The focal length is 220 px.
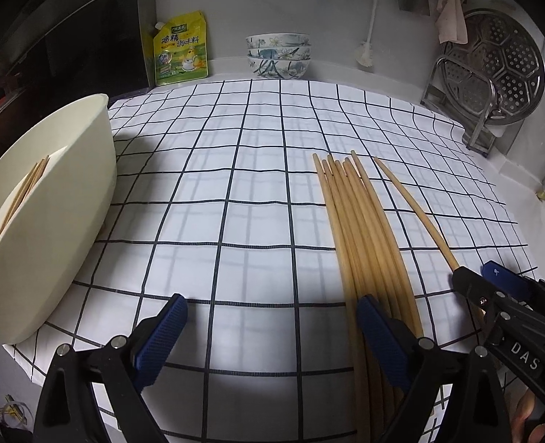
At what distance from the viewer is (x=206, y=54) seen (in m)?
0.370

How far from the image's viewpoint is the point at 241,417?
75 millimetres

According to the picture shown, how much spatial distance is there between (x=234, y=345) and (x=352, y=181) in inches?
6.14

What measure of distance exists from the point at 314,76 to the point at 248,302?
1.624 ft

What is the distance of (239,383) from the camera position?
0.286ft

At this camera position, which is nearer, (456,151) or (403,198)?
(403,198)

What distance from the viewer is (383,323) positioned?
0.259 ft

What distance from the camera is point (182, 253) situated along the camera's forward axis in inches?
5.29

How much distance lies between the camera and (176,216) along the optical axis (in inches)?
6.05

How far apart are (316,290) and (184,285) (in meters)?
0.078

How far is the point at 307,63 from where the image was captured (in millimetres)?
325

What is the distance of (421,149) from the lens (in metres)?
0.248

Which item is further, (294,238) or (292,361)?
(294,238)

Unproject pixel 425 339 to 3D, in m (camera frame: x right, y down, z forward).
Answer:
(0.059, 0.044, 0.062)

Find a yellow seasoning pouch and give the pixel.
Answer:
[180, 49]

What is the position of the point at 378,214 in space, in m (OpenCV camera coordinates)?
(0.083, -0.006, 0.161)

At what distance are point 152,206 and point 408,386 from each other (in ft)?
0.628

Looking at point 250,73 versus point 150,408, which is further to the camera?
point 250,73

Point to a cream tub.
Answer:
(51, 224)

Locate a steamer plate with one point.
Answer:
[492, 81]
